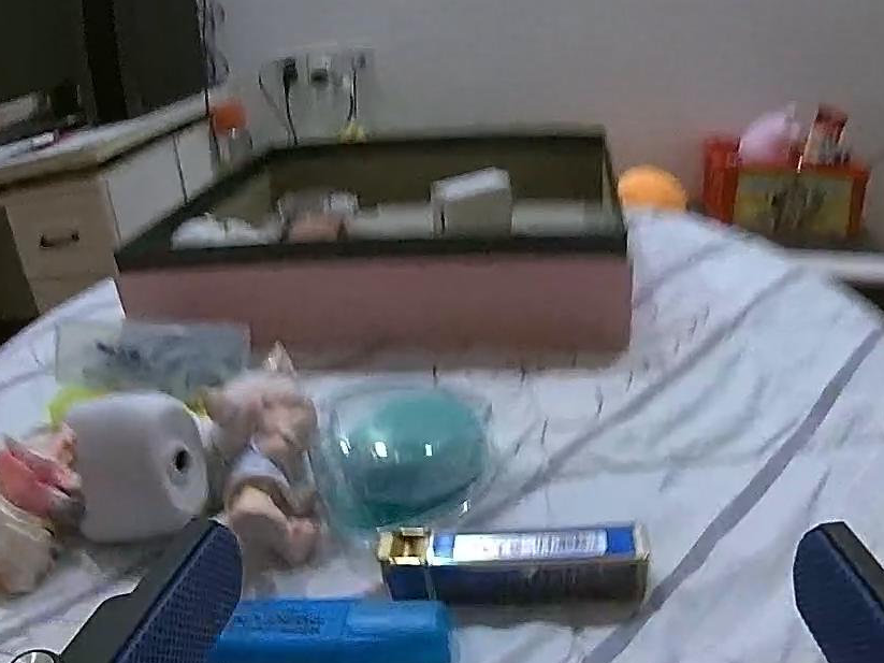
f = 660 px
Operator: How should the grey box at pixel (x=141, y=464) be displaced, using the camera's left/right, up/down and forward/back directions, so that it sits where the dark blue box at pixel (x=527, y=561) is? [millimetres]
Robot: 126 mm to the right, then 23 mm down, then 6 mm back
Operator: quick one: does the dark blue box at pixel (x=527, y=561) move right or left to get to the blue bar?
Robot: left
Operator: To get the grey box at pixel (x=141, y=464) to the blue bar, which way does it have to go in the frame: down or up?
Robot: down
